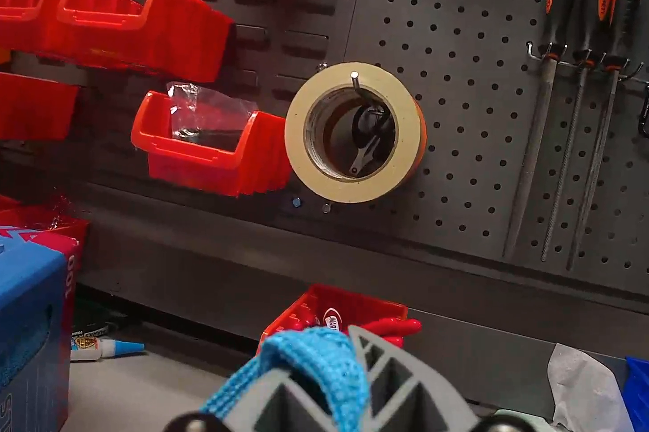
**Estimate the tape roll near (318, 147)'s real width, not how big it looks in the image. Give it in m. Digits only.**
0.115

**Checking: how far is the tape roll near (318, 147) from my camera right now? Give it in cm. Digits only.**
39.9

